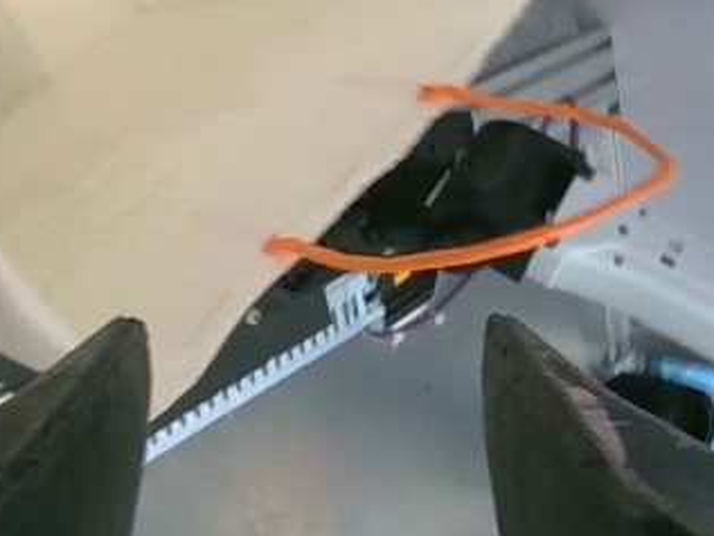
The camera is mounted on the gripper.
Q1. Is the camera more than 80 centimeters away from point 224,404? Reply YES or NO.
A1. NO.

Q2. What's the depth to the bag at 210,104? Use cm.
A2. I'd estimate 37 centimeters.

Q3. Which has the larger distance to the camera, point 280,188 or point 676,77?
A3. It's point 676,77.

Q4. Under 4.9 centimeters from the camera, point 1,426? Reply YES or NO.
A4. NO.

